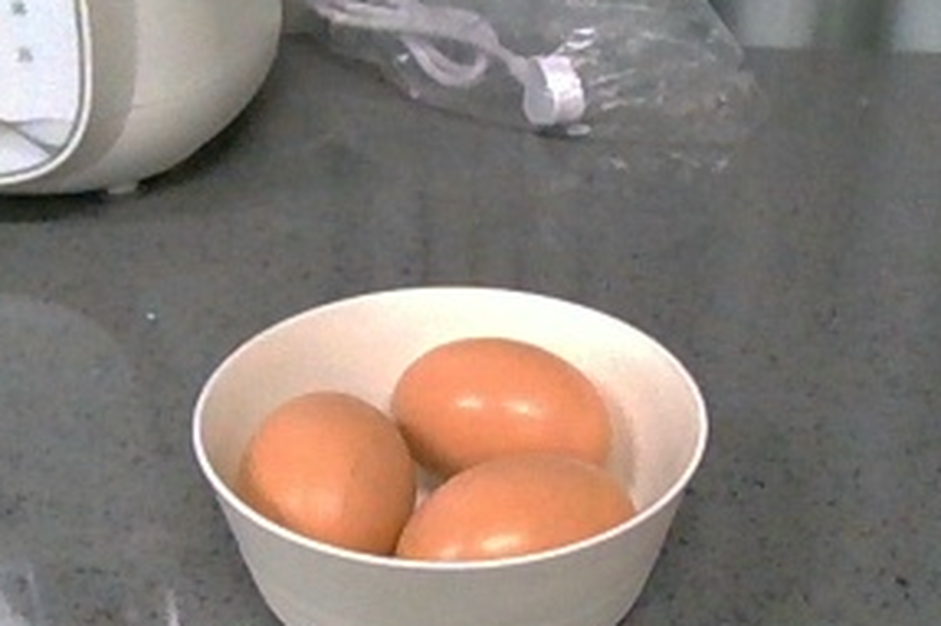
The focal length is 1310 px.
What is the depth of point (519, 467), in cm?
28.8
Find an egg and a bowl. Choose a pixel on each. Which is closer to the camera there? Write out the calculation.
Egg: pixel (326, 463), depth ≈ 29.6 cm
Bowl: pixel (414, 621), depth ≈ 26.8 cm
Compare the depths: 26.8 < 29.6
Answer: bowl
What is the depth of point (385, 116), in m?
0.612
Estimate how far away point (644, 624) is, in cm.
30.9
